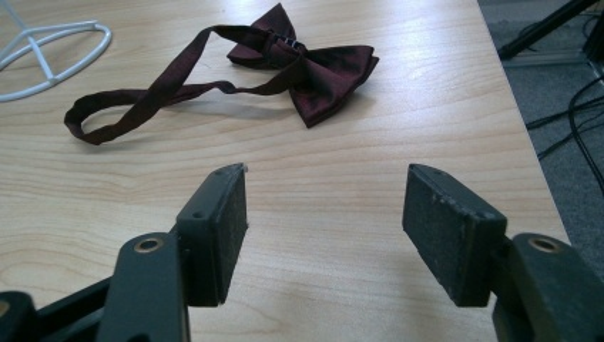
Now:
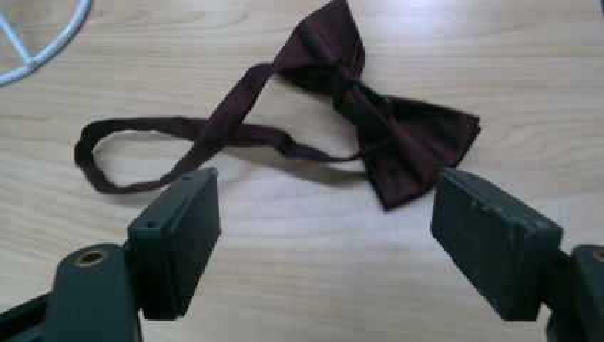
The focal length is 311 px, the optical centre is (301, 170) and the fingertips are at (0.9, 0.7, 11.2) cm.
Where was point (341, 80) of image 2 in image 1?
[270, 40]
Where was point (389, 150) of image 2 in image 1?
[309, 84]
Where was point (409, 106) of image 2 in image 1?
[324, 53]
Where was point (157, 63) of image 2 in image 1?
[147, 70]
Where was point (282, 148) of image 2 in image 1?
[224, 88]
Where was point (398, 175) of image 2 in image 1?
[315, 100]
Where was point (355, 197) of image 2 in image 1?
[284, 123]
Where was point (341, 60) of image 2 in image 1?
[272, 31]
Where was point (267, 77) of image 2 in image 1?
[207, 37]
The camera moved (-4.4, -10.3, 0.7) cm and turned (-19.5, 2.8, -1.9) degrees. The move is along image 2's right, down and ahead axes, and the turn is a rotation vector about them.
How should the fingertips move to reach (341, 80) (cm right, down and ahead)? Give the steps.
Match in image 1: (270, 40)
Lens distortion: small
Corrected for the turn = (270, 40) rotated by (19.5, -2.8, 1.9) degrees = (252, -115)
Parallax in y = -115 - 80 = -195 px
Pixels from centre = -115 - 170 = -285 px
Depth = (focal length * move down - pixels from centre * move ahead) / parallax = (311 * (-10.3) - (-285) * 0.7) / (-195) = (-3203.3 - (-199.5)) / (-195) = -3003.8 / (-195) = 15.4 cm
Right of the camera = (x - centre x) * depth / focal length = (341 - 301) * 15.4 / 311 = 2.0 cm
Down from the camera = (y - centre y) * depth / focal length = (80 - 170) * 15.4 / 311 = -4.5 cm
Offset = (right, down, depth) - fingertips = (2.0, -4.5, 15.4) - (0.9, 0.7, 11.2) = (1.1, -5.2, 4.2) cm
Would closing now pinch that exact spot? no
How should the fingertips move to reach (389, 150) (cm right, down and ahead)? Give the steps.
Match in image 1: (309, 84)
Lens distortion: small
Corrected for the turn = (309, 84) rotated by (19.5, -2.8, 1.9) degrees = (299, -47)
Parallax in y = -47 - 150 = -197 px
Pixels from centre = -47 - 170 = -217 px
Depth = (focal length * move down - pixels from centre * move ahead) / parallax = (311 * (-10.3) - (-217) * 0.7) / (-197) = (-3203.3 - (-151.9)) / (-197) = -3051.4 / (-197) = 15.5 cm
Right of the camera = (x - centre x) * depth / focal length = (389 - 301) * 15.5 / 311 = 4.4 cm
Down from the camera = (y - centre y) * depth / focal length = (150 - 170) * 15.5 / 311 = -1.0 cm
Offset = (right, down, depth) - fingertips = (4.4, -1.0, 15.5) - (0.9, 0.7, 11.2) = (3.5, -1.7, 4.3) cm
Would closing now pinch that exact spot? no
